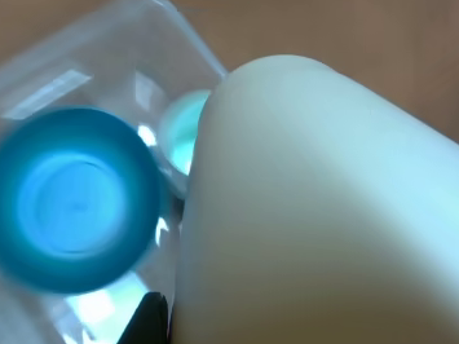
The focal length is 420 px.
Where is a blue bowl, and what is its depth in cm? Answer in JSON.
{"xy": [71, 189], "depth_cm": 43.1}
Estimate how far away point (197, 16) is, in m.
0.540
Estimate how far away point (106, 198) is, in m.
0.435
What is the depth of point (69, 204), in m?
0.428
